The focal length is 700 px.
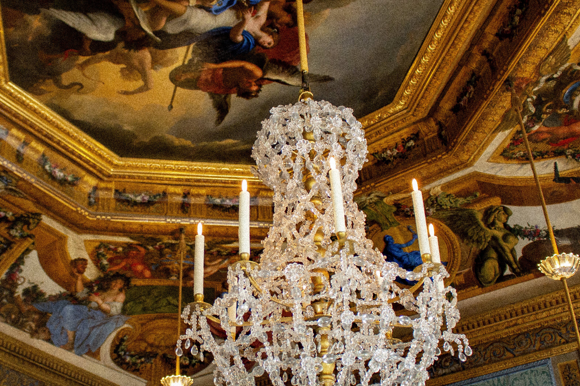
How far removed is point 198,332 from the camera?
416cm

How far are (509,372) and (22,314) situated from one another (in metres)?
5.72

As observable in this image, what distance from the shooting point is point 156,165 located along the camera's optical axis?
7.82 metres

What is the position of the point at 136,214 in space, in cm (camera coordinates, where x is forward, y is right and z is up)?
(797, -178, -25)

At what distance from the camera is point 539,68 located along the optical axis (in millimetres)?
6570

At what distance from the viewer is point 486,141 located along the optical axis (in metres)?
7.27

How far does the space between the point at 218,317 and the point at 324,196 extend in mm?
988

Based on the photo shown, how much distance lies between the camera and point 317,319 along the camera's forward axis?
12.8ft

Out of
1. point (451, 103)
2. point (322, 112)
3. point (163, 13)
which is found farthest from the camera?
point (451, 103)

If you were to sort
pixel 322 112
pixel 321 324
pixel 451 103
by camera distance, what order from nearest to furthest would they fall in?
1. pixel 321 324
2. pixel 322 112
3. pixel 451 103

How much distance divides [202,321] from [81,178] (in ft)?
14.1

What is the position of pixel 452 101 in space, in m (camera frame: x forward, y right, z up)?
(7.20, 1.60, 0.91)

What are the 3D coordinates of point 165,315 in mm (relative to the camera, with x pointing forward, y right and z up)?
(9483, -1714, -1693)

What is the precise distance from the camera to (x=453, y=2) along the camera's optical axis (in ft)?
20.7

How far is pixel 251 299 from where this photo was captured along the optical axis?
4005mm

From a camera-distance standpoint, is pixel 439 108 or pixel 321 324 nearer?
pixel 321 324

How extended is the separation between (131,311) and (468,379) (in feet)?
14.2

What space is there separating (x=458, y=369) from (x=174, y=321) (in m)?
3.79

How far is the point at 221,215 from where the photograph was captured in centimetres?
819

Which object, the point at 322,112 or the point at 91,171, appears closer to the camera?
the point at 322,112

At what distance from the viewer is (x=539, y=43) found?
20.8 ft

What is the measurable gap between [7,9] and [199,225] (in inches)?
120
